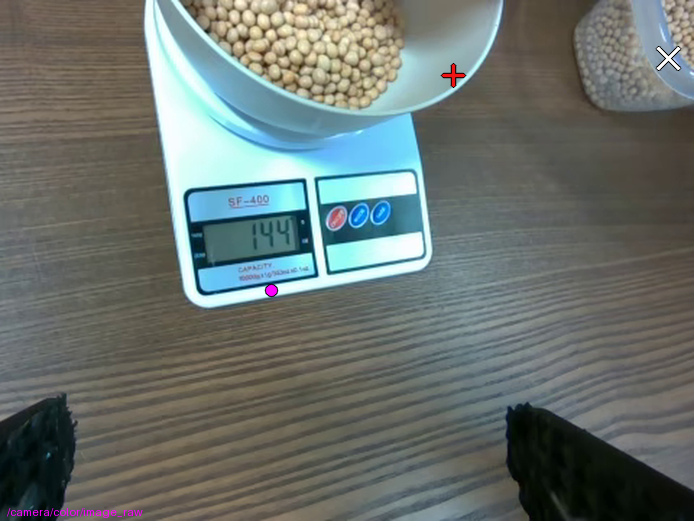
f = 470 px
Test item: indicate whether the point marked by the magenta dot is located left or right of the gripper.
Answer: left
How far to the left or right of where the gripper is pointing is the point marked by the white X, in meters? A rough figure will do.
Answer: right by 0.24
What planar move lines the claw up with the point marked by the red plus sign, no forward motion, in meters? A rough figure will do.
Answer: right by 0.07 / up by 0.05
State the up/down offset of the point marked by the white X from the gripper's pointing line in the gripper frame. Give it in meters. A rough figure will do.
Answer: up by 0.06
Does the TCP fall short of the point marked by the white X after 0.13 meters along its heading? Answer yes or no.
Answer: yes
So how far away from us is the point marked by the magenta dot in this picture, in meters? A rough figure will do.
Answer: 0.26
